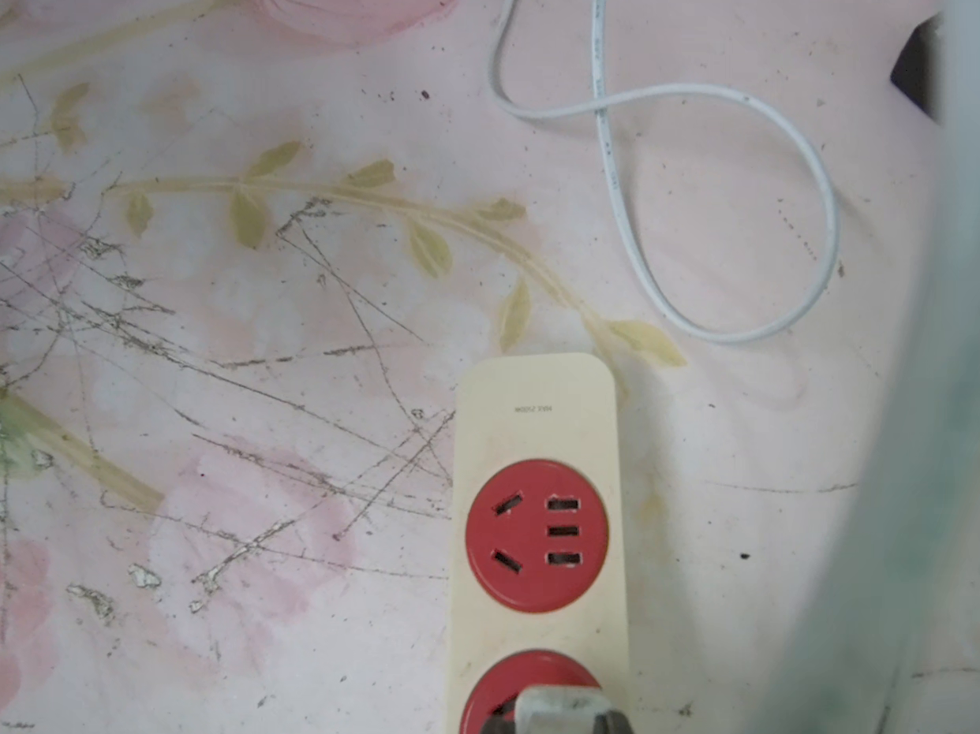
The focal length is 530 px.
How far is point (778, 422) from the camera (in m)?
0.170
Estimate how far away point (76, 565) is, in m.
0.179
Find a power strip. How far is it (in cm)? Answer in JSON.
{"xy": [536, 521], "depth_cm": 13.8}
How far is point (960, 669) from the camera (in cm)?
14.6
